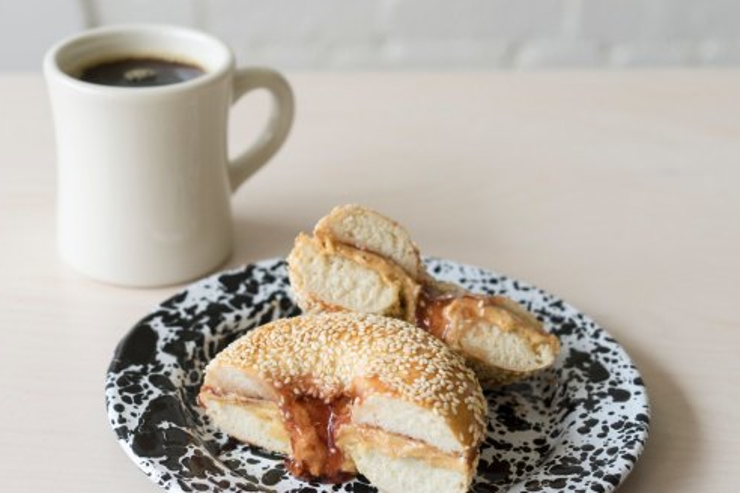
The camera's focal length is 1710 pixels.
width of the white ceramic mug? -> 8.4 centimetres
Which spans more at its longest, the mug handle or the mug rim near (139, 29)? -> The mug rim
Can you estimate how wide the mug handle actually is? -> 2.8 centimetres
